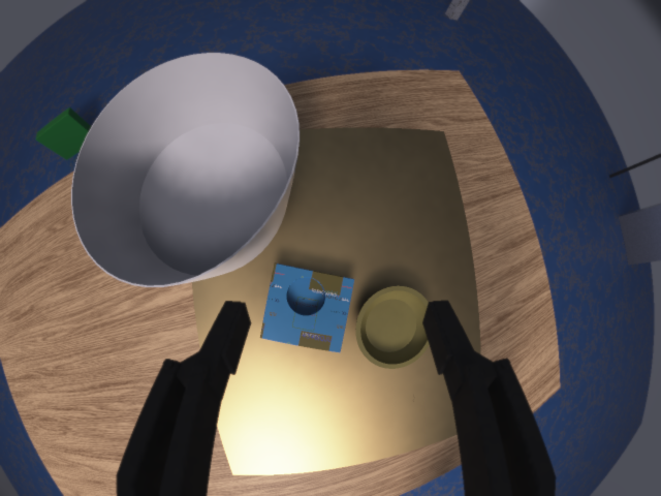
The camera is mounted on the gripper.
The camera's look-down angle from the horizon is 80°.
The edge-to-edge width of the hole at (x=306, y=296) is 0.036 m.
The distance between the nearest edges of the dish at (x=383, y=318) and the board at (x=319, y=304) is 0.009 m.
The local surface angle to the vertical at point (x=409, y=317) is 89°.
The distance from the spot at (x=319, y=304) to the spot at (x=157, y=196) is 0.214 m.
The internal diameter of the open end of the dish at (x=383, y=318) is 0.074 m.
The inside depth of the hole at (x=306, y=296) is 0.013 m.
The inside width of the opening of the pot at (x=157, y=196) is 0.196 m.
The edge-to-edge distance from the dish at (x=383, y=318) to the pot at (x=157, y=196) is 0.107 m.
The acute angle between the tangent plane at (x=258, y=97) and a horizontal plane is 84°.
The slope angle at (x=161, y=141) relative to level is 83°.
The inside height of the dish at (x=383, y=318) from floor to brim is 0.016 m.
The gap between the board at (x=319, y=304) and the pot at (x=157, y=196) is 0.017 m.
